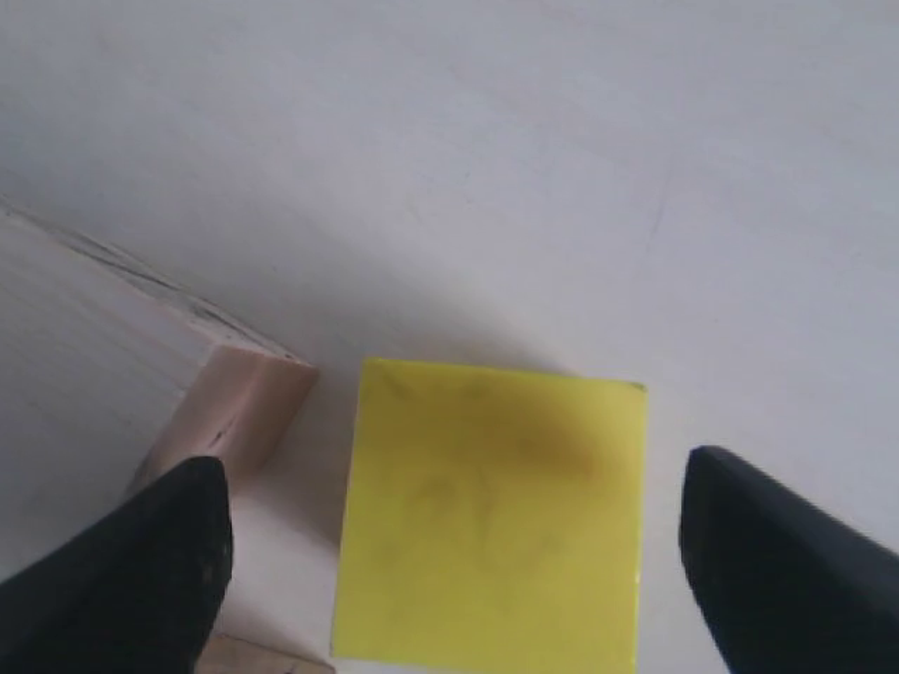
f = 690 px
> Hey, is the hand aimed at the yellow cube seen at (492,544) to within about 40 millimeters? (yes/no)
Yes
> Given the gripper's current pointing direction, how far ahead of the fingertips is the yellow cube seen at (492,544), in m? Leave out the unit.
0.011
